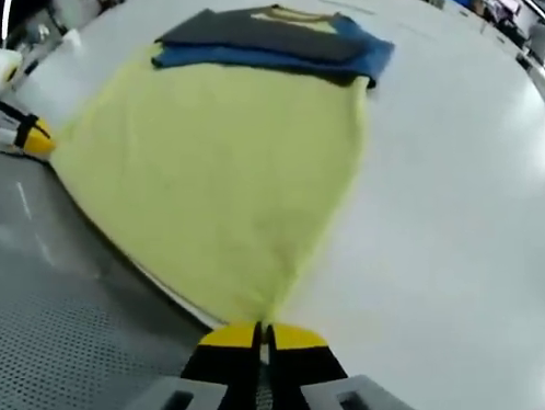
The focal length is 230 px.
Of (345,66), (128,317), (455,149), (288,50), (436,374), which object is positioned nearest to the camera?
(436,374)

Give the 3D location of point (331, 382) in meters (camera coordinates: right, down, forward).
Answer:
(0.020, 0.057, 0.057)

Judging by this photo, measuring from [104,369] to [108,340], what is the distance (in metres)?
0.026

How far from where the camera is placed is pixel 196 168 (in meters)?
0.168

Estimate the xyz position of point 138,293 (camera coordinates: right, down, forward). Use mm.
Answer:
(-97, 63, 140)

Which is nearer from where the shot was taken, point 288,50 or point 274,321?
point 274,321

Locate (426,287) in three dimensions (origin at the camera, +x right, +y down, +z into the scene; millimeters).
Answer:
(102, 52, 121)

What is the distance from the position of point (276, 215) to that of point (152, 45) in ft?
1.277

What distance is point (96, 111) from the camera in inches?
8.82

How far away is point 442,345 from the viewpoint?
0.102 meters

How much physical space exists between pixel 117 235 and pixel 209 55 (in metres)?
0.235

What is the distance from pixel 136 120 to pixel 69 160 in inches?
4.11

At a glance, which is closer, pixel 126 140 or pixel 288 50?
pixel 126 140

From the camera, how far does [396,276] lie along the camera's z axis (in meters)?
0.126

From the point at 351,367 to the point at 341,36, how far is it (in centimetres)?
36.7

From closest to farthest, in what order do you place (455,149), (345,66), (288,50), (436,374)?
(436,374)
(455,149)
(345,66)
(288,50)

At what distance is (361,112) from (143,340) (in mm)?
246

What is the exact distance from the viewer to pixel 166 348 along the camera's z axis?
121 mm

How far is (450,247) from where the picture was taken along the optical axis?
131 mm

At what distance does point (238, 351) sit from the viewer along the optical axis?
79mm

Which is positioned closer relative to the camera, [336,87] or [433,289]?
[433,289]

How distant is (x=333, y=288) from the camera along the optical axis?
0.127 metres

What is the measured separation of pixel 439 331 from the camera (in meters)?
0.107
